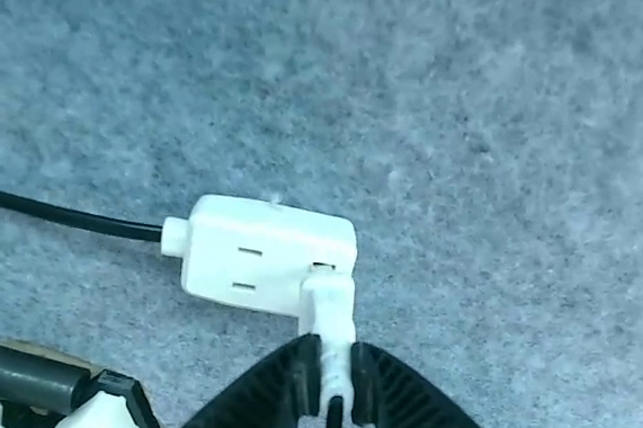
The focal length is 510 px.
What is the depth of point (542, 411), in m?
0.20
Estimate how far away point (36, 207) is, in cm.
15.7
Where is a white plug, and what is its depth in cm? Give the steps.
Location: (249, 251)
Edges: (162, 237), (350, 273)
Size in the image = √((350 - 162)² + (273 - 237)²) = 191 px
True size ≈ 5.7 cm
Distance from the camera = focal length × true size / size in the image = 510 × 5.7 / 191 = 15.2 cm
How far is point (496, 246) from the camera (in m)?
0.17
